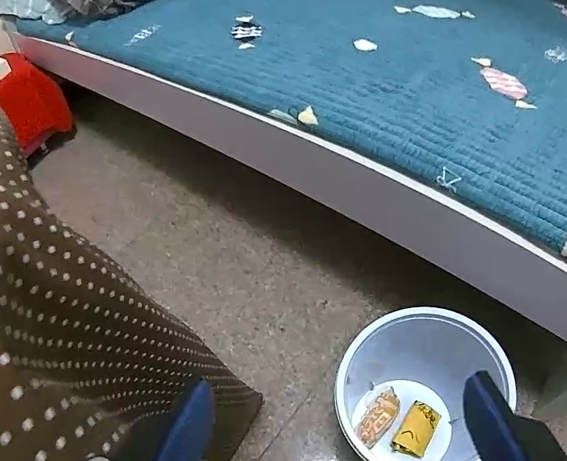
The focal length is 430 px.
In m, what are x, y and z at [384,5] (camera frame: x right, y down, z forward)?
(0.212, -0.518, 0.857)

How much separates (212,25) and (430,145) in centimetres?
58.9

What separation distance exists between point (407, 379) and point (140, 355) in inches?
23.38

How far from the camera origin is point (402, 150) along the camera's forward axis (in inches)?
21.47

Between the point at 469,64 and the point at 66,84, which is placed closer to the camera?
the point at 469,64

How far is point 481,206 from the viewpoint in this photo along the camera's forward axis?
49.1 centimetres

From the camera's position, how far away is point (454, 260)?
0.576 metres

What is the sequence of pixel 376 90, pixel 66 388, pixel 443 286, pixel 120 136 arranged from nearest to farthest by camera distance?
1. pixel 66 388
2. pixel 376 90
3. pixel 443 286
4. pixel 120 136

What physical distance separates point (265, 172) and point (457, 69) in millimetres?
386

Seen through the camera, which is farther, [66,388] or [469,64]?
[469,64]

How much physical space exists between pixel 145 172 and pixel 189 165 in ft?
0.452

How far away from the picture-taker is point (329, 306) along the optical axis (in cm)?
89.5

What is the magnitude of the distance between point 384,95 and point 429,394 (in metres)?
0.536

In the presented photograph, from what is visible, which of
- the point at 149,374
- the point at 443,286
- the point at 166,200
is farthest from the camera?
the point at 166,200

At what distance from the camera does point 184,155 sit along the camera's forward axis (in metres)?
1.236

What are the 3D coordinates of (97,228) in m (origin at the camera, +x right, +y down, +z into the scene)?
(-0.517, -0.016, 1.108)

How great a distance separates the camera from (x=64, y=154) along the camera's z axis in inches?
52.65

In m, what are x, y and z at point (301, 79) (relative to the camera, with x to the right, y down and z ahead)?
(0.025, -0.249, 0.670)

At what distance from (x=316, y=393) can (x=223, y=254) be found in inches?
15.63

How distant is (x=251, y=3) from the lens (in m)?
0.920

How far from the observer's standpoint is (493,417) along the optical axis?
3.36 inches

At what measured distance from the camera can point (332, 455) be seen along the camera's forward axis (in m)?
0.703

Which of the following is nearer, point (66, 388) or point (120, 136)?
point (66, 388)
